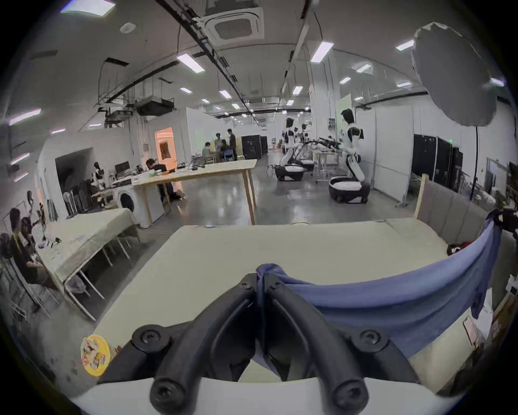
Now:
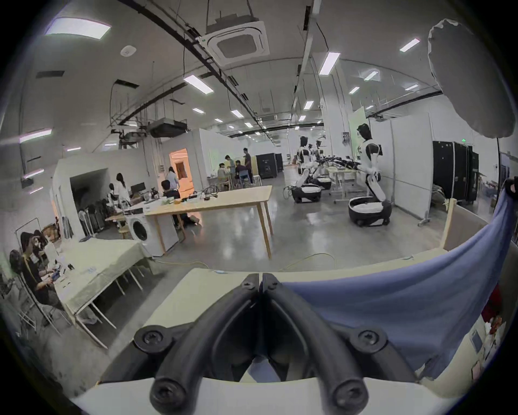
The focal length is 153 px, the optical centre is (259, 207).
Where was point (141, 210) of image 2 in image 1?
[129, 181]
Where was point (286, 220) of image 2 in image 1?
[269, 195]
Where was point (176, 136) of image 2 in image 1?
[162, 114]
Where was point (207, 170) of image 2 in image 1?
[191, 148]
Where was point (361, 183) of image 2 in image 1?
[342, 167]
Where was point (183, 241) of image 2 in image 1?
[169, 214]
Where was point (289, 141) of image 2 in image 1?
[275, 125]
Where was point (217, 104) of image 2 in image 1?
[206, 85]
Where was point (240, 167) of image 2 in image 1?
[225, 146]
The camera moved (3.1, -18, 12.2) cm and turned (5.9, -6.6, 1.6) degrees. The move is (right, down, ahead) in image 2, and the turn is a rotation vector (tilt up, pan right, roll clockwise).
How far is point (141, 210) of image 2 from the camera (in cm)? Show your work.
Same point in image 1: (129, 181)
Lens distortion: too large to triangulate
Depth by eye ≈ 181.9 cm
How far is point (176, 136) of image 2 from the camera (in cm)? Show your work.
Same point in image 1: (162, 114)
Lens distortion: too large to triangulate
Depth by eye ≈ 616.6 cm
